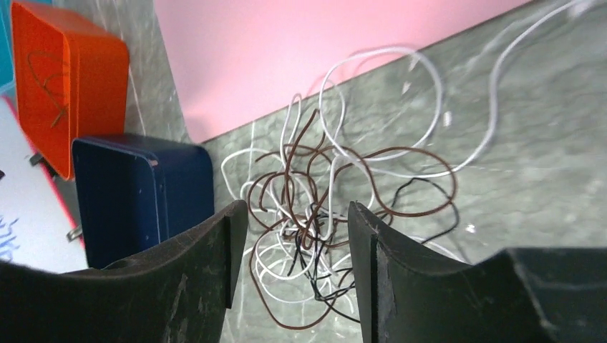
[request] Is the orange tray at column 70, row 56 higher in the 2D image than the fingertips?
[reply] Yes
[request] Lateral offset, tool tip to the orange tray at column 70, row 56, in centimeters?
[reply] Left by 24.6 centimeters
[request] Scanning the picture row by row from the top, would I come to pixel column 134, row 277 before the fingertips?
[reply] No
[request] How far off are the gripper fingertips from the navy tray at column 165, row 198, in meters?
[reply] Approximately 0.175 meters
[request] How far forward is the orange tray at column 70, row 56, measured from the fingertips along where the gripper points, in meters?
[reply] Approximately 0.217 meters
